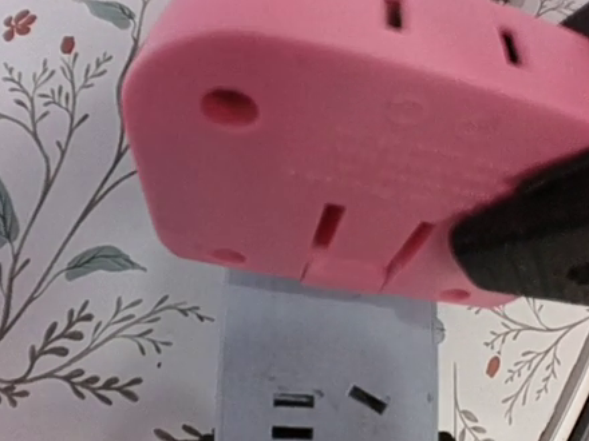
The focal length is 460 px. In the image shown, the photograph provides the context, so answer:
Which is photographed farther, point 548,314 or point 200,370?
point 548,314

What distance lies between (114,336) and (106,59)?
0.346 ft

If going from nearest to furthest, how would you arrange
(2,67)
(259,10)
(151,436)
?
(259,10)
(151,436)
(2,67)

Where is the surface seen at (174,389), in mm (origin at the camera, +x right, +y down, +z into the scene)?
(-38, 53, 134)

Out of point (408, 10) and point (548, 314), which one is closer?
point (408, 10)

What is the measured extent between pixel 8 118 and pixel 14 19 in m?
0.052

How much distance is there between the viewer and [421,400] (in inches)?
3.21

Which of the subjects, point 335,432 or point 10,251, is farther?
point 10,251

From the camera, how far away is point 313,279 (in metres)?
0.074

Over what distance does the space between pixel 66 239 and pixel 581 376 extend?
0.692ft

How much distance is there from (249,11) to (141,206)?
124mm

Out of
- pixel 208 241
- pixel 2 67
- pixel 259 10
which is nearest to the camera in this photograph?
pixel 259 10

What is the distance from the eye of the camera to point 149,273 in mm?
143

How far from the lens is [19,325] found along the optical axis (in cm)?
12.9

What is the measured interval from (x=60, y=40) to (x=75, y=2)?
0.022 m

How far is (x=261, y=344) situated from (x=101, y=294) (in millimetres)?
79

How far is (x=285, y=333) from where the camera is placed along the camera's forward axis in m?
0.084

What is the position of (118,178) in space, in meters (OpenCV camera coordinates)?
(-0.061, -0.015, 0.151)

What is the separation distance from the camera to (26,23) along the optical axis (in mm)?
161

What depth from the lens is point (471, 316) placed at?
161 millimetres

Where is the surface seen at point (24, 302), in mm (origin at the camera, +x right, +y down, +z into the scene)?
(-89, 27, 132)

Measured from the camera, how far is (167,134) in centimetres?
4.7

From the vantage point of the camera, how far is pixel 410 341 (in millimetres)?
84
